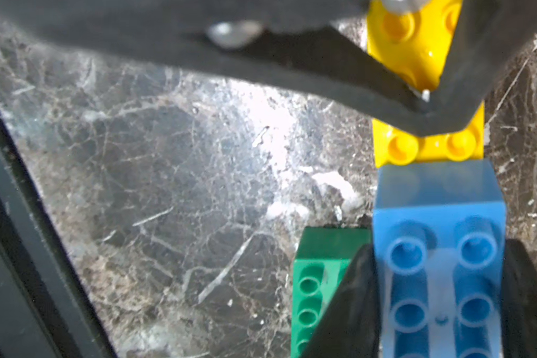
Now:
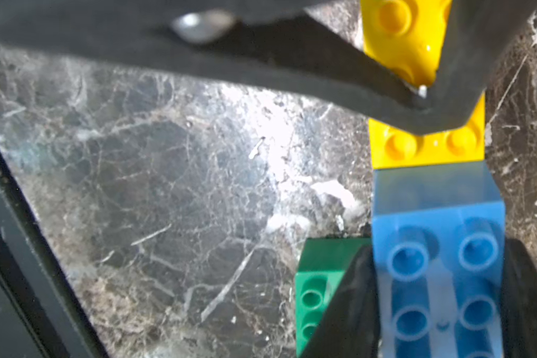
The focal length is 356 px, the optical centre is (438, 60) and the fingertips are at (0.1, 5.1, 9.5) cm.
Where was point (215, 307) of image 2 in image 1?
[212, 289]
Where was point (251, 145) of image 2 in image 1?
[255, 134]
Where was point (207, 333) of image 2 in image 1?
[203, 315]
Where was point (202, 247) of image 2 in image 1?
[203, 230]
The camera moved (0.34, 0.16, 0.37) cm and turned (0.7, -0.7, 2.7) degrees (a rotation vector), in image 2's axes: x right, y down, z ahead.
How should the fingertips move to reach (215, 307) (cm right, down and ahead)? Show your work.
In image 1: (212, 289)
Lens distortion: small
With the camera's turn undone = (212, 289) rotated by (-0.7, 0.7, -2.7) degrees = (227, 304)
Shift in x = 227 - 215 = 12 px
Pixels from centre = 227 - 438 = -211 px
Depth = (focal length * move right - pixels from centre * move ahead) / shift = (356 * 0.34 - (-211) * 0.37) / 12 = (121.04 - (-78.07)) / 12 = 199.11 / 12 = 16.6 cm
Right of the camera: about -10.5 cm
Down from the camera: about 10.7 cm
Offset = (right, down, depth) - fingertips = (-10.5, 10.7, 16.6) - (0.1, 5.1, 9.5) = (-10.6, 5.6, 7.1) cm
Between the fingers? no
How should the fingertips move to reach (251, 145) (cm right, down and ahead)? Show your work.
In image 1: (255, 134)
Lens distortion: small
With the camera's turn undone = (255, 134) rotated by (-0.7, 0.7, -2.7) degrees = (264, 146)
Shift in x = 264 - 251 = 13 px
Pixels from centre = 264 - 438 = -174 px
Depth = (focal length * move right - pixels from centre * move ahead) / shift = (356 * 0.34 - (-174) * 0.37) / 13 = (121.04 - (-64.38)) / 13 = 185.42 / 13 = 14.3 cm
Right of the camera: about -7.6 cm
Down from the camera: about 3.2 cm
Offset = (right, down, depth) - fingertips = (-7.6, 3.2, 14.3) - (0.1, 5.1, 9.5) = (-7.7, -1.9, 4.8) cm
Between the fingers? no
